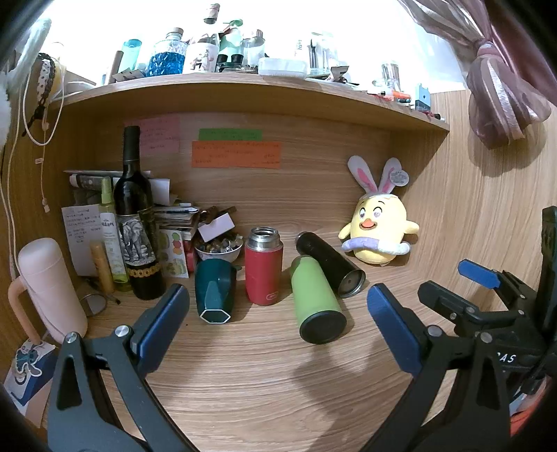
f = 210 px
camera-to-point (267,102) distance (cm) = 33.8
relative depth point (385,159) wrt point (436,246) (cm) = 15.7
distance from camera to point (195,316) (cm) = 30.8
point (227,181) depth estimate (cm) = 48.5
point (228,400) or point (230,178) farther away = point (230,178)
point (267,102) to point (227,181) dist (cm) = 21.3
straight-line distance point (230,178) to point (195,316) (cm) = 31.5
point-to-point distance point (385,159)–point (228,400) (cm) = 65.8
